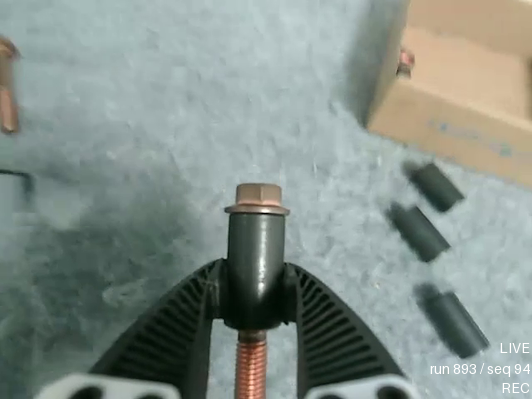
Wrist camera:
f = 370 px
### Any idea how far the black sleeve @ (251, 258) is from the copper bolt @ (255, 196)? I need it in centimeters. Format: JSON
{"result_cm": 2.0}

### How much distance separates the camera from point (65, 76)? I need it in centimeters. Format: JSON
{"result_cm": 26.1}

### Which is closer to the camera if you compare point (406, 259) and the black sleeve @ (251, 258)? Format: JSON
{"result": "black sleeve @ (251, 258)"}

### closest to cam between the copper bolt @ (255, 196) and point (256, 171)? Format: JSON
{"result": "copper bolt @ (255, 196)"}

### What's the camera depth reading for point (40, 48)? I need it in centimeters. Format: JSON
{"result_cm": 27.1}

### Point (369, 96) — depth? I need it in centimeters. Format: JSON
{"result_cm": 30.2}

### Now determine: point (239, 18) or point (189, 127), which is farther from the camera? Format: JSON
{"result": "point (239, 18)"}

